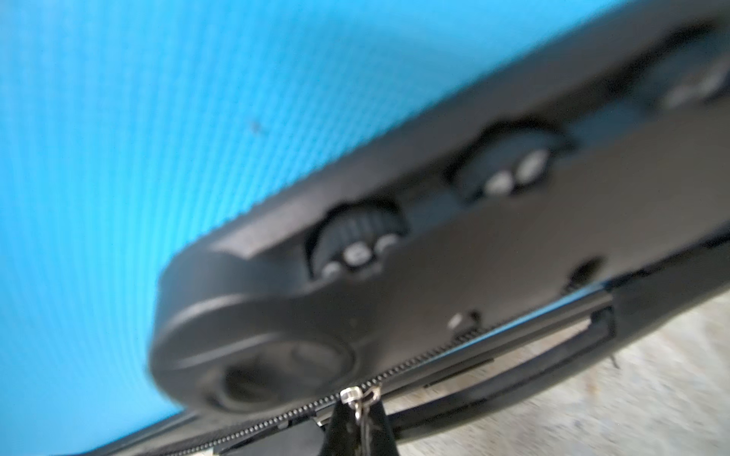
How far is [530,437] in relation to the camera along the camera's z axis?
12.8 cm

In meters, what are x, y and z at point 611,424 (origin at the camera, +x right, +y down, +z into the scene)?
(0.122, 0.078, 0.119)

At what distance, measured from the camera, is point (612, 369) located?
0.128 metres

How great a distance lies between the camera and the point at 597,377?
128mm

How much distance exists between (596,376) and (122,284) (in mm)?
194

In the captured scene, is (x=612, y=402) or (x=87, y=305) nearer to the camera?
(x=87, y=305)

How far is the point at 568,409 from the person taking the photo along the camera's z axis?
127mm

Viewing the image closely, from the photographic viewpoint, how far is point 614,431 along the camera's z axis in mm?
118

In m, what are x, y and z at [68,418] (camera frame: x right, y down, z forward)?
(-0.081, 0.046, 0.072)

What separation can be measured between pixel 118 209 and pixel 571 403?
190 millimetres

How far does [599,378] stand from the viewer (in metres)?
0.128

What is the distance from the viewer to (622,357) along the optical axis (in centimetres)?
12.8

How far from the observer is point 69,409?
0.069 metres

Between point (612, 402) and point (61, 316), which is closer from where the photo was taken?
point (61, 316)

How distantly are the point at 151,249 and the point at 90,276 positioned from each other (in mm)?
12

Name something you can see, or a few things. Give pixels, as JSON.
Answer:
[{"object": "black combination lock", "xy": [356, 252]}]
